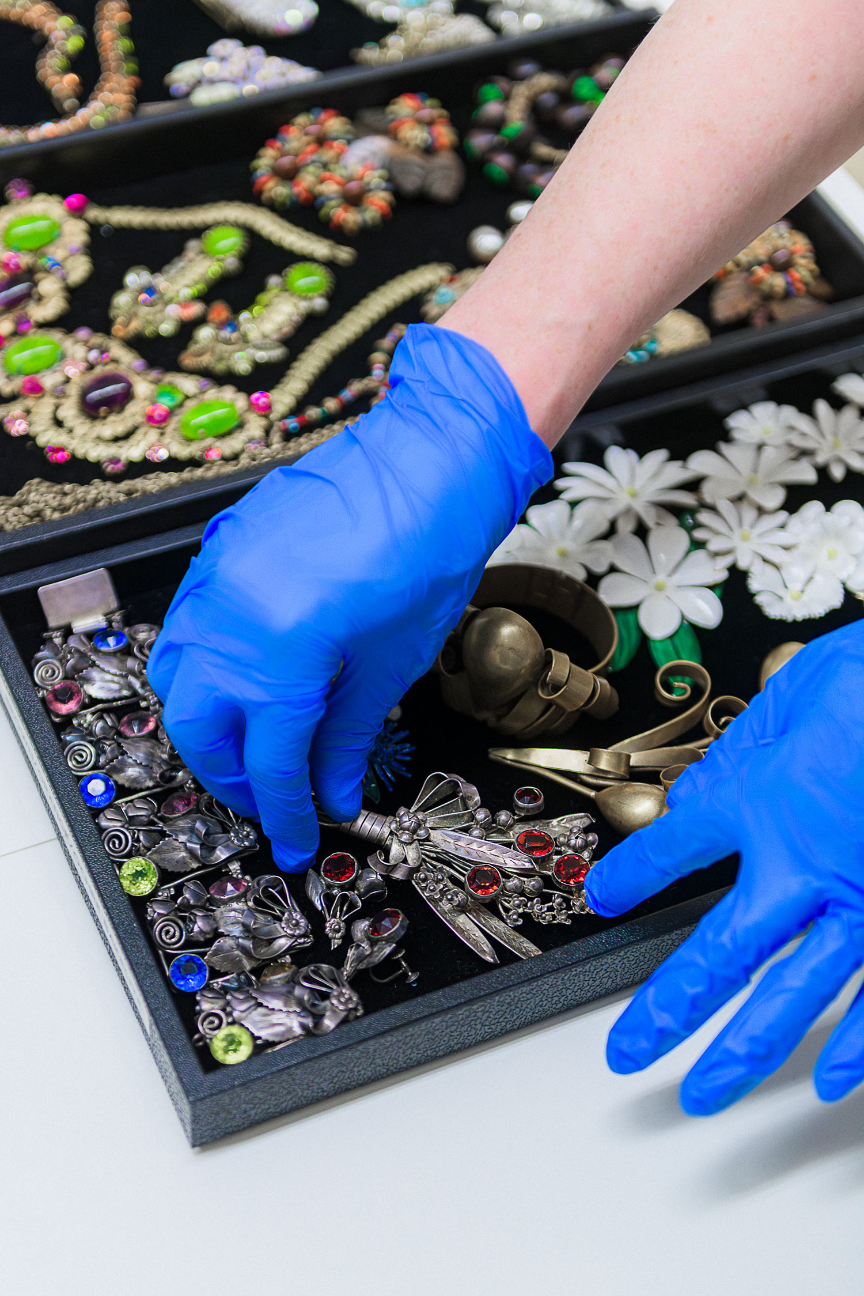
Any idea how wide the brass cuff bracelet at pixel (x=521, y=658) is in cm? Just the number. Answer: 6.2
So how far away from us is the brass cuff bracelet at pixel (x=521, y=658) in this picture in cm? Just the number. Answer: 52.4
What's the z-distance of the clip-on earring at pixel (x=342, y=891) from the camera in cm? Just the number. Answer: 50.2
